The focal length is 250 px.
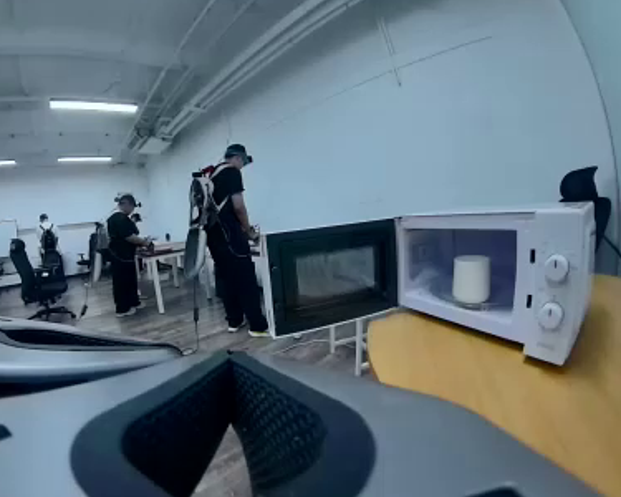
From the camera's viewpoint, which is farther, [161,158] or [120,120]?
[161,158]

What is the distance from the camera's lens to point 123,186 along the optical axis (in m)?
4.652

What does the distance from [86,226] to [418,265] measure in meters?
6.190

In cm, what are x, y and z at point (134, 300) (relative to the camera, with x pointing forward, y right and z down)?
(252.9, -210.3, 68.6)

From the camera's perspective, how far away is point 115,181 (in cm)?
451.3

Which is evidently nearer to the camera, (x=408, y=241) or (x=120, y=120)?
(x=408, y=241)

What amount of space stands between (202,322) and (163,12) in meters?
3.636

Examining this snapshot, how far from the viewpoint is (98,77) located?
2.302 meters

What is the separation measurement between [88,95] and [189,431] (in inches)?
192.60

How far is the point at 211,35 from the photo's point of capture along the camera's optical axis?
2.426m

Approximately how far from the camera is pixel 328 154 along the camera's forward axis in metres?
2.614

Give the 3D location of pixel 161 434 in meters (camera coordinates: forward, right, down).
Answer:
(0.057, -0.041, 0.058)

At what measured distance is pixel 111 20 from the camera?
1.614 meters

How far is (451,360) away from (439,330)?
127 mm

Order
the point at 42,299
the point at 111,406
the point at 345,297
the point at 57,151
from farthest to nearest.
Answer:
the point at 57,151 → the point at 42,299 → the point at 345,297 → the point at 111,406

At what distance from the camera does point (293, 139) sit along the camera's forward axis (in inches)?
111.54

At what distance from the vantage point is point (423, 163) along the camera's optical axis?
208.6 centimetres

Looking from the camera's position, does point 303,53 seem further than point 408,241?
Yes

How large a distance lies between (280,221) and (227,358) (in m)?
3.097

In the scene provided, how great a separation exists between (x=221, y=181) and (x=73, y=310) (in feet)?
9.440

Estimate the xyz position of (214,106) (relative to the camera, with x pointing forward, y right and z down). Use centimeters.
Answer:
(363.3, -149.6, -242.0)

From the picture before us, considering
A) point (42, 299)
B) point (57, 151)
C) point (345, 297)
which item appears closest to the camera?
point (345, 297)

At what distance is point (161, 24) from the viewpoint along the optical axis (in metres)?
1.986
